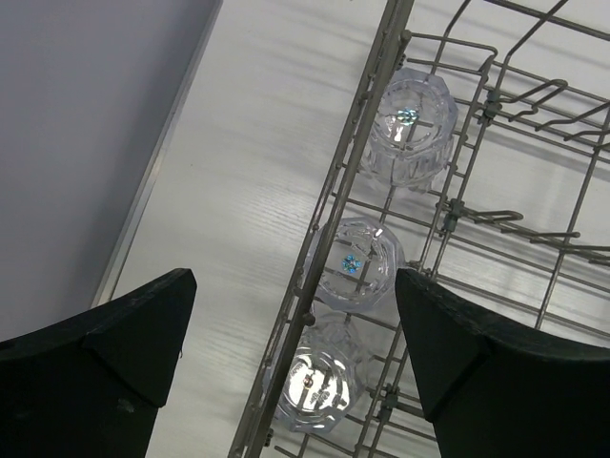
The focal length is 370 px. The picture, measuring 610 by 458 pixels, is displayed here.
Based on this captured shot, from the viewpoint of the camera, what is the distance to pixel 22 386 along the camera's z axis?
61mm

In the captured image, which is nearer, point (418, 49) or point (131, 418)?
point (131, 418)

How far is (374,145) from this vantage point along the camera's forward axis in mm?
256

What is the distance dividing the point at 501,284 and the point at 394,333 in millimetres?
120

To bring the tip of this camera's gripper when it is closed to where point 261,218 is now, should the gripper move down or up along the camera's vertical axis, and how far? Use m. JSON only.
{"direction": "up", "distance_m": 0.033}

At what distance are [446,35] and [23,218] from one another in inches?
16.48

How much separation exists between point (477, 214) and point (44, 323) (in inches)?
16.44

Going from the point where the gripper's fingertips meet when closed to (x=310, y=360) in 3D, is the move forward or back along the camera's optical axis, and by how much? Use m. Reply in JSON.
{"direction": "forward", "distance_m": 0.100}

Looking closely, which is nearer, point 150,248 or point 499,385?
point 499,385

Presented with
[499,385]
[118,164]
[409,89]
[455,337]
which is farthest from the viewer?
[118,164]

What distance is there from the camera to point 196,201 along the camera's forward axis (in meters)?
0.39

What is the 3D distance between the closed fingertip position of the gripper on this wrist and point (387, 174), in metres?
0.16

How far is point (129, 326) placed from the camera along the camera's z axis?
9.6 cm

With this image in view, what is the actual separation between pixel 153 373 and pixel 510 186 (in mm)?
382

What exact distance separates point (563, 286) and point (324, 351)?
0.912 ft

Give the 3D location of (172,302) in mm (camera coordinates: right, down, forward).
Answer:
(-46, 23, 127)

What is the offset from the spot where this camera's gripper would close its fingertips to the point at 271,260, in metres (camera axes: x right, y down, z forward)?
(-0.031, 0.011, 0.231)

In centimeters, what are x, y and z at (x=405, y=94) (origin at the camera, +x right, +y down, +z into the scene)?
(6.7, -9.5, 25.3)

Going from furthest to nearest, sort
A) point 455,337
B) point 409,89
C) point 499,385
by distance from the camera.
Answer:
point 409,89 > point 455,337 > point 499,385

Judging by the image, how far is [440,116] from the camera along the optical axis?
25.1cm

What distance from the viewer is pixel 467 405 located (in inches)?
3.30

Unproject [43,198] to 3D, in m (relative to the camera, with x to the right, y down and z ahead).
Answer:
(-0.210, -0.028, 0.294)

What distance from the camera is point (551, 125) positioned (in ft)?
1.26

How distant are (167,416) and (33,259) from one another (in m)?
0.20

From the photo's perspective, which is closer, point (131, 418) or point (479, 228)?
point (131, 418)

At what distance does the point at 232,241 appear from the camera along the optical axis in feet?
1.26

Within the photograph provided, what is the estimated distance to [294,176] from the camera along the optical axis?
0.39m
